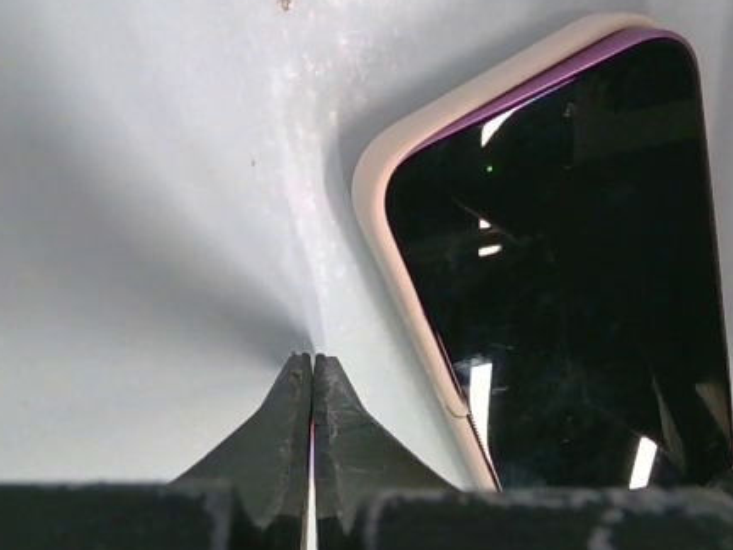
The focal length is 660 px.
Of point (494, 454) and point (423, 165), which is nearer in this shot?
point (423, 165)

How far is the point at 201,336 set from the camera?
5.58 inches

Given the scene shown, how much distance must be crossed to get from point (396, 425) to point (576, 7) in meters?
0.11

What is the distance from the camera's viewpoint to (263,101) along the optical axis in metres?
0.13

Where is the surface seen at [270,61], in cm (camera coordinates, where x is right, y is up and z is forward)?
(-1.9, 4.1, 12.6)

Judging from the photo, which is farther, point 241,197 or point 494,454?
point 494,454

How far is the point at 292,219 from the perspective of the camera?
0.14 meters

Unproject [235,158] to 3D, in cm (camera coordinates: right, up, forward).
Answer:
(-2.6, 2.3, 13.0)

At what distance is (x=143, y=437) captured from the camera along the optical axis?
0.15 meters

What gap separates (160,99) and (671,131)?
105 mm

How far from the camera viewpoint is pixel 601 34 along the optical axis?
0.14 meters

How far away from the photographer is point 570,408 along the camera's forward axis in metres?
0.17

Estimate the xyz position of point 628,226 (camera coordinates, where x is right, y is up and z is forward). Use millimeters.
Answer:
(58, 11, 151)

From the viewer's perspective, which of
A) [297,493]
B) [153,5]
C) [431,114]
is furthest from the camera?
[431,114]

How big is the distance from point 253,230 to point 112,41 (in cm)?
4.4

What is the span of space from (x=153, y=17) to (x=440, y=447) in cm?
12.7

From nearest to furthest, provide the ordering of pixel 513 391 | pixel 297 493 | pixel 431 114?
1. pixel 297 493
2. pixel 431 114
3. pixel 513 391

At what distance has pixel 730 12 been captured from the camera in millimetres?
162

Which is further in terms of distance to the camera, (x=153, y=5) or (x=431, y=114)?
(x=431, y=114)

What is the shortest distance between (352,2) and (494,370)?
0.09 m

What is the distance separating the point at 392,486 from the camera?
7.9cm

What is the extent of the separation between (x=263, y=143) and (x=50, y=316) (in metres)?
0.06

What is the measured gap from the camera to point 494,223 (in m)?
0.14
